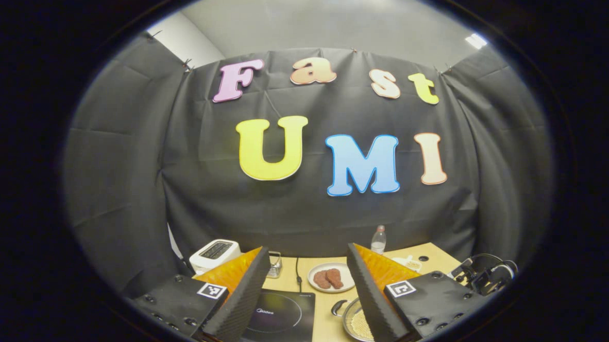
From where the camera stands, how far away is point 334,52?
772mm

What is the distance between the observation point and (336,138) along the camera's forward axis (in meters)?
0.71

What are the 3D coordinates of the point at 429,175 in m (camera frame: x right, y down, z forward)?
(0.660, 0.019, 0.684)

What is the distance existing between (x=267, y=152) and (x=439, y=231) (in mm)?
1114

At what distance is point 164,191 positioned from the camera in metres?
0.72

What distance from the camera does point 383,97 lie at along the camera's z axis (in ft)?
2.36

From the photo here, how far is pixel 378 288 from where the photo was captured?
0.07 metres

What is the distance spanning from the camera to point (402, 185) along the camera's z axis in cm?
69.3

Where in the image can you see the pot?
(354, 322)

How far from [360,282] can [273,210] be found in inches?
26.63

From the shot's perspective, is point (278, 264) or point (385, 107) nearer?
point (278, 264)

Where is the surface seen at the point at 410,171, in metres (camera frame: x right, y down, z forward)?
(0.524, -0.003, 0.692)

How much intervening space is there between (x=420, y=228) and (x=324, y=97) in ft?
3.07

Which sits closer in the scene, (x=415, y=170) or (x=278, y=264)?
(x=278, y=264)

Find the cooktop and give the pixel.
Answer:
(279, 317)

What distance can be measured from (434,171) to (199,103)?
138.3cm

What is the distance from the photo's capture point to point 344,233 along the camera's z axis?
0.72 m

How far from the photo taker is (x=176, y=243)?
0.74 metres
